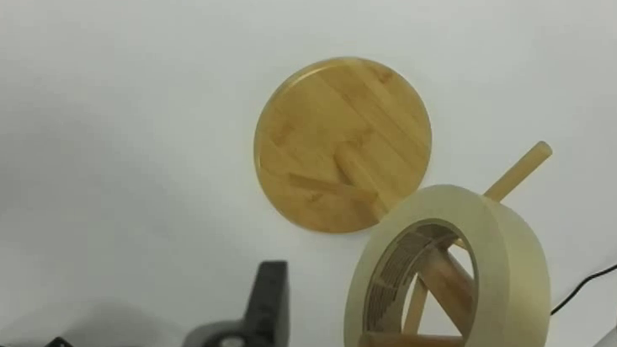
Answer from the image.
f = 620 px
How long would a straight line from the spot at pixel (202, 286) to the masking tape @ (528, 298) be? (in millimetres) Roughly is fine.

393

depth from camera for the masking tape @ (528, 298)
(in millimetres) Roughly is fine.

244

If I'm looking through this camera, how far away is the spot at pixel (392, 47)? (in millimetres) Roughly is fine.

540

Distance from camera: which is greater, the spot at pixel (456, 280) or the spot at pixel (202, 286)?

spot at pixel (202, 286)

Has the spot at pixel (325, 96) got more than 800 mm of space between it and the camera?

no

